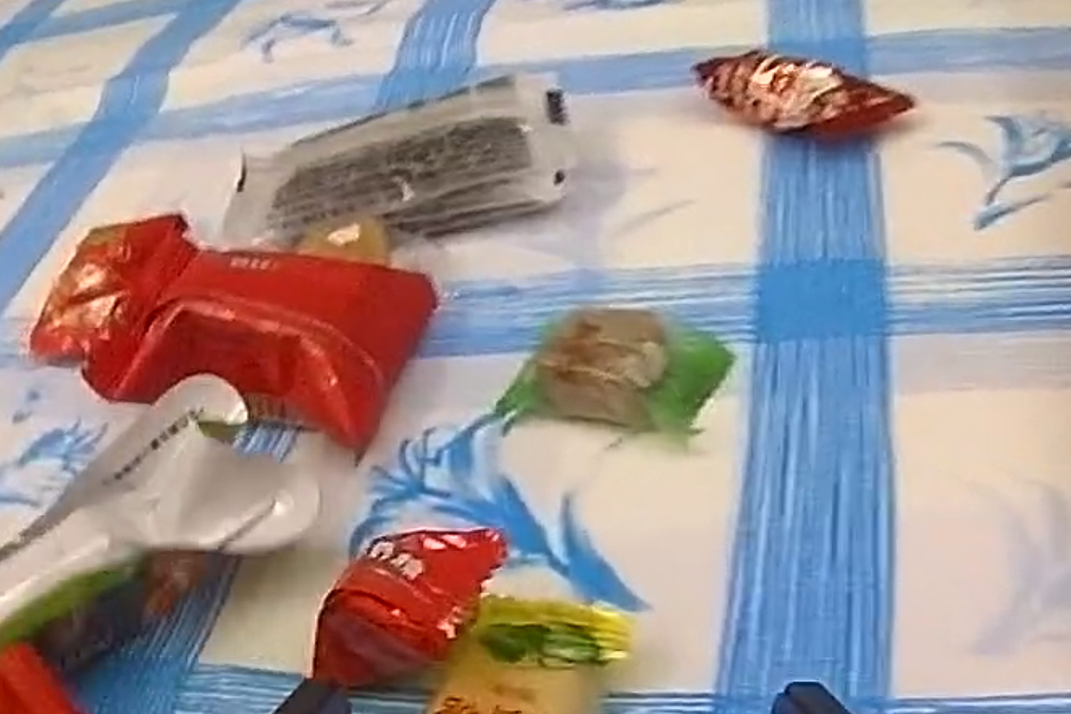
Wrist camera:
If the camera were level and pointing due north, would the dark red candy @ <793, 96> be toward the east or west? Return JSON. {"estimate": "east"}
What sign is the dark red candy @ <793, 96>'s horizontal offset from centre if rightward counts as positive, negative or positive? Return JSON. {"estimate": "positive"}
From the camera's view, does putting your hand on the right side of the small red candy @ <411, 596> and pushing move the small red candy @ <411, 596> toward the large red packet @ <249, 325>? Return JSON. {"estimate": "yes"}
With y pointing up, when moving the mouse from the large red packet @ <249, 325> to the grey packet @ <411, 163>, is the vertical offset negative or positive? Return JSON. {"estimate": "positive"}
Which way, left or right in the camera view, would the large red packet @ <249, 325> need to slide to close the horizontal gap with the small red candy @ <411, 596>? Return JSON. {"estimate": "right"}
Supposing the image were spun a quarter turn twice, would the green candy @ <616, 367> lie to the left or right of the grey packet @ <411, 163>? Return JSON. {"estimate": "left"}
